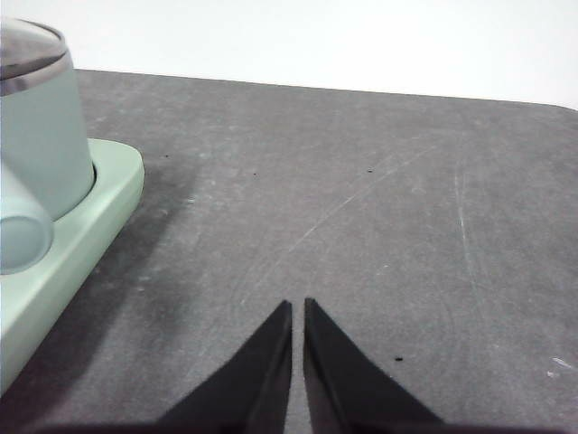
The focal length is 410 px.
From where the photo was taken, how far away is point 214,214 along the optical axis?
362mm

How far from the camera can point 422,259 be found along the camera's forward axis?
0.33m

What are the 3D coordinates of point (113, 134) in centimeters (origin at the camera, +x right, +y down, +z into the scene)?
(-21.7, -9.7, 48.5)

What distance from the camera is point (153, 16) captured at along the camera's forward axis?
2.082 feet

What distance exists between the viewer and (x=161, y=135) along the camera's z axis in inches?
19.43

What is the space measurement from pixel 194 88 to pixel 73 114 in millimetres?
416

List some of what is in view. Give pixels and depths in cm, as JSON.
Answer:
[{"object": "lidded small steamer", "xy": [41, 136], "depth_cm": 22.6}]

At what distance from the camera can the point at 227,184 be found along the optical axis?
40.7cm

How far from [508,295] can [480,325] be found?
0.146ft

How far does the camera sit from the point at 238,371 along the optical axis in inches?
3.22

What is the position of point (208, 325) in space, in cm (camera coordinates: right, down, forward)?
(-5.6, 7.0, 26.1)

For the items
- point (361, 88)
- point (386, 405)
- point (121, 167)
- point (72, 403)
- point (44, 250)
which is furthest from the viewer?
point (361, 88)

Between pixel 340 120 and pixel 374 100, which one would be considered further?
pixel 374 100

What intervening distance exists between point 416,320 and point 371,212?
13.0 cm

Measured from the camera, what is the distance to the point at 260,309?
27.4 centimetres

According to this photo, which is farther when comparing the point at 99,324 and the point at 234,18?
the point at 234,18

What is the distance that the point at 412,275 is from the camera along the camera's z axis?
311mm

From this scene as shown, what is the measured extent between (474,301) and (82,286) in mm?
274
